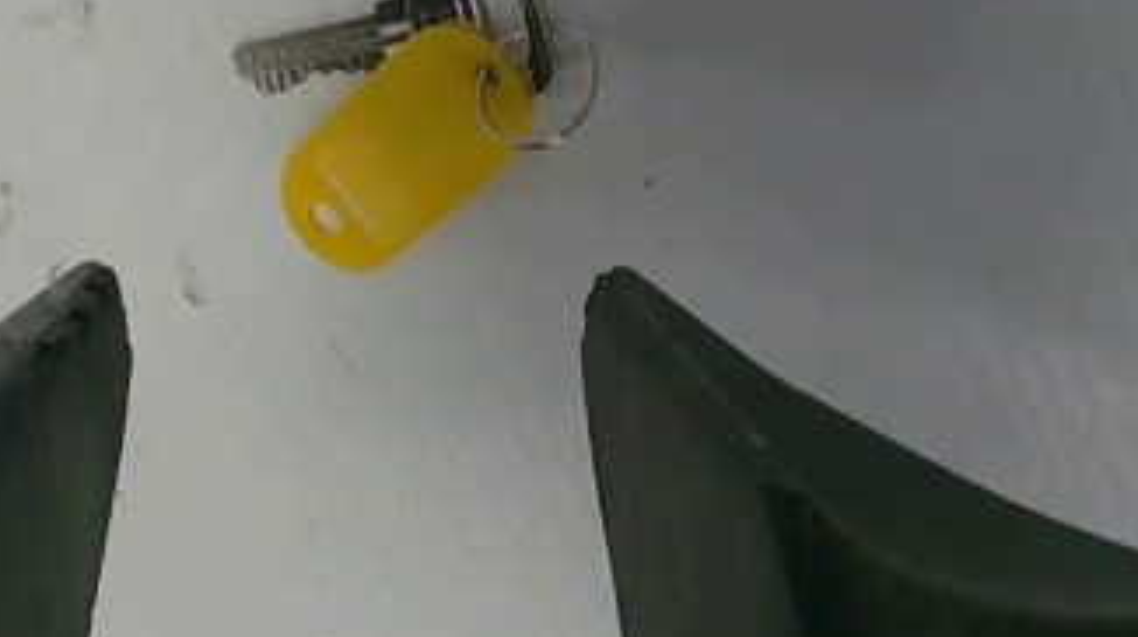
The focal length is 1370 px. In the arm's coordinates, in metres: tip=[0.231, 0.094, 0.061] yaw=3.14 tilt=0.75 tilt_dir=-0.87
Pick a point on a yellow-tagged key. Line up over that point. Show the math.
Yellow-tagged key: at (400, 159)
Spot straight below the gripper: (533, 172)
Gap right in the picture ~ -0.020 m
Gap up in the picture ~ -0.002 m
Picture right, in the arm's axes = (cos(yaw), sin(yaw)) = (cos(3.14), sin(3.14)) = (-1.000, 0.002)
Picture up, in the arm's axes = (-sin(yaw), cos(yaw)) = (-0.002, -1.000)
Move = gap right * picture right + gap up * picture up = -0.020 * (-1.000, 0.002) + (-0.002) * (-0.002, -1.000) = (0.020, 0.002) m
Goal = tip + move = (0.231, 0.094) + (0.020, 0.002) = (0.251, 0.096) m
Length of the move = sqrt(0.020**2 + 0.002**2) = 0.02010 m
Lined up before moving (within 0.02 m)? 0.02010 >= 0.02, so no
